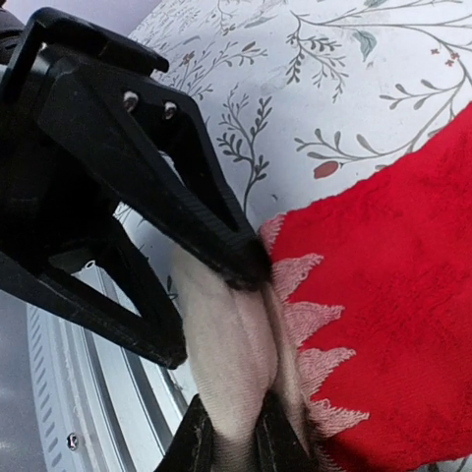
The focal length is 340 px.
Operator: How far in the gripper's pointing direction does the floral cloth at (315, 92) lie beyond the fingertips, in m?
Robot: 0.094 m
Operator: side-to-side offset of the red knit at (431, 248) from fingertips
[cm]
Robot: 5.0 cm right
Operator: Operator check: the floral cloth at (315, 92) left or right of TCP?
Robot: right
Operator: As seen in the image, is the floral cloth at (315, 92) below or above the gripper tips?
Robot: above
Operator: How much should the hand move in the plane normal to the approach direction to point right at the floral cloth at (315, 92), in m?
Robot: 0.038 m right and 0.085 m up
